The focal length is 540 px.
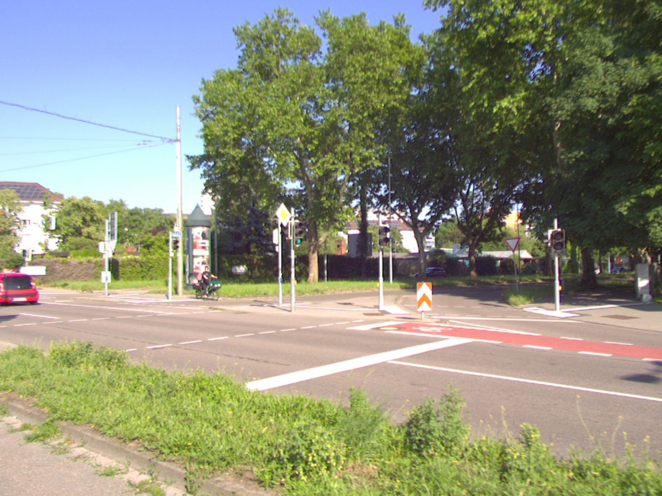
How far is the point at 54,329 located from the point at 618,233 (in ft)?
65.9

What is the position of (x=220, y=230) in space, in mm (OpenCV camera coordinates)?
(-11280, -1784, 55686)

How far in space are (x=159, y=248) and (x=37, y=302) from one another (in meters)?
30.8

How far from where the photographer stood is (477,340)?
11070 millimetres

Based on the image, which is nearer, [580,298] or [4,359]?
[4,359]

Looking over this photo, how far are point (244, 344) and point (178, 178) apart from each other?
2321 cm

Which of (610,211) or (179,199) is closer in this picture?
(610,211)

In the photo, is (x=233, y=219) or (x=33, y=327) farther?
(x=233, y=219)

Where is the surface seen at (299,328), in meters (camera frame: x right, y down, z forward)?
(-0.82, 2.04, 14.07)

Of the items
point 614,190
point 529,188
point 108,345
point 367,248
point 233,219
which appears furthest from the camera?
point 367,248

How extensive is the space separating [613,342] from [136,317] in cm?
1444

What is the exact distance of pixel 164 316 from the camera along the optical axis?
1868 centimetres

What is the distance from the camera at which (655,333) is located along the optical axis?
1372cm

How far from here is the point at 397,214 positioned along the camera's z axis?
177 ft

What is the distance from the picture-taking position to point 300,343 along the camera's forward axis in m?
10.9

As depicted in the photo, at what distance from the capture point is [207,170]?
1539 inches

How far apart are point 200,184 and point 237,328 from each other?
2734 centimetres

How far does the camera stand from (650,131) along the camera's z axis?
796 inches

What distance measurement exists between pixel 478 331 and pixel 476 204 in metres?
48.7

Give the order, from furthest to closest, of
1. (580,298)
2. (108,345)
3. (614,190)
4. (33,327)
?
(580,298), (614,190), (33,327), (108,345)

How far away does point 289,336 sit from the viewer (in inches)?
481

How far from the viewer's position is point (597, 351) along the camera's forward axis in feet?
31.6

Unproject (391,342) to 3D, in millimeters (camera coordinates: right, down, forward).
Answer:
(1234, 1867, 10919)
